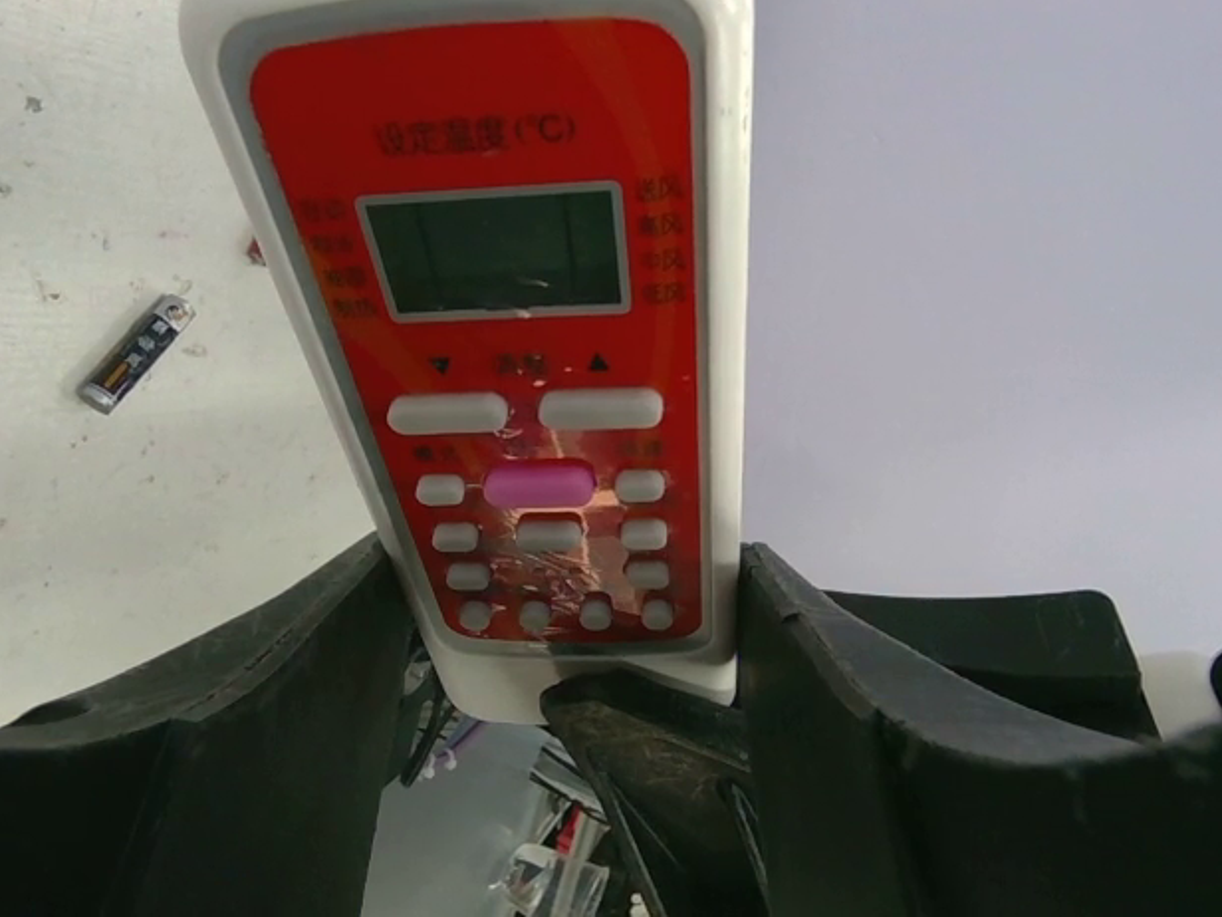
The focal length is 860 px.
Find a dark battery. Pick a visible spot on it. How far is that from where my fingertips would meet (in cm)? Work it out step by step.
Where the fingertips would meet: at (572, 549), depth ≈ 14.9 cm
Dark battery: at (153, 332), depth ≈ 26.4 cm
Ahead = object depth − fingertip depth = 26.4 − 14.9 = 11.5 cm
Right of the fingertips ≈ -13.3 cm
Down from the fingertips ≈ -5.4 cm
Straight-line distance = √(ahead² + right² + down²) = √(11.5² + (-13.3)² + (-5.4)²) = 18.4 cm
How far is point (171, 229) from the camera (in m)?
0.26
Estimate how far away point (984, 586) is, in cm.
76.1
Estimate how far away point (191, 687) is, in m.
0.08
